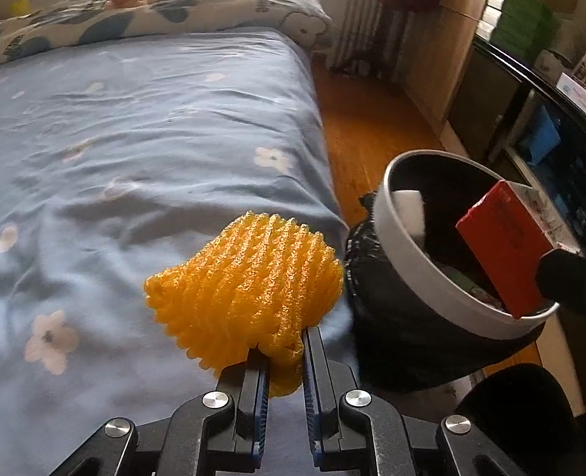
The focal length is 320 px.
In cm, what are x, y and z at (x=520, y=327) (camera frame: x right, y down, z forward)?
(15.3, 5.7, 17.4)

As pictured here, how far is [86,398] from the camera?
0.140m

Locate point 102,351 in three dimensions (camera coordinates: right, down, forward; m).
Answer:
(-0.113, 0.066, 0.162)

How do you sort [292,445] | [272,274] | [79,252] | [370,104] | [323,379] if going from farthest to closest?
[370,104], [79,252], [292,445], [272,274], [323,379]

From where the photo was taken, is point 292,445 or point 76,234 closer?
point 292,445

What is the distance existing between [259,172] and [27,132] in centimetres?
41.0

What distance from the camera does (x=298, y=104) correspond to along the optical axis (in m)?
0.435

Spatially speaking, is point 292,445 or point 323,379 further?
point 292,445

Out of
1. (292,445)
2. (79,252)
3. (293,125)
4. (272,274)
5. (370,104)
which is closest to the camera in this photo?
(272,274)

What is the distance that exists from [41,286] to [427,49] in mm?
2192

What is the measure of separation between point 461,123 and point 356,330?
1575mm

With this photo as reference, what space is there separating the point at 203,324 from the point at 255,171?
0.207 m

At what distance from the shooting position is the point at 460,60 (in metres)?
1.347

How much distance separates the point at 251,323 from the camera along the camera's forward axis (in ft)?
0.328

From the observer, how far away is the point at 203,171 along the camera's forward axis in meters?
0.279

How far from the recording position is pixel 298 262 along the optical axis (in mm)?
126

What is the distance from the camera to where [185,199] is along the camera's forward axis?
25.1cm

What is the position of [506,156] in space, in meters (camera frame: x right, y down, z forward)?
(0.891, -0.351, 1.126)

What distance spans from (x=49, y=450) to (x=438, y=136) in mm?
1905

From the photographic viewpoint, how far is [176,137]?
1.032 ft

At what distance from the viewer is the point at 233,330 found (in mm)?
101

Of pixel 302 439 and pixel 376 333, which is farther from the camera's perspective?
pixel 376 333

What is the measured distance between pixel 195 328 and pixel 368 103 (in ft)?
6.041
